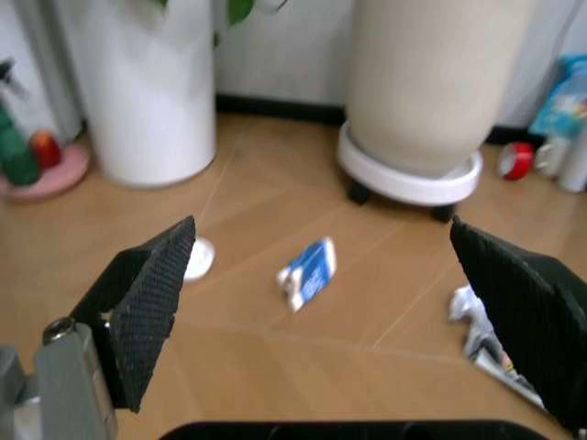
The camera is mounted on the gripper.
<question>Need to know the nearer one: the red tape roll at 518,160 or the wrapper at 306,269.</question>
<answer>the wrapper</answer>
<question>Please, the length of the wrapper at 306,269? No need to be exact.</question>
<answer>12 centimeters</answer>
<question>Estimate the real-world distance between the wrapper at 306,269 and the red tape roll at 518,160. No need to be exact.</question>
<answer>81 centimeters</answer>
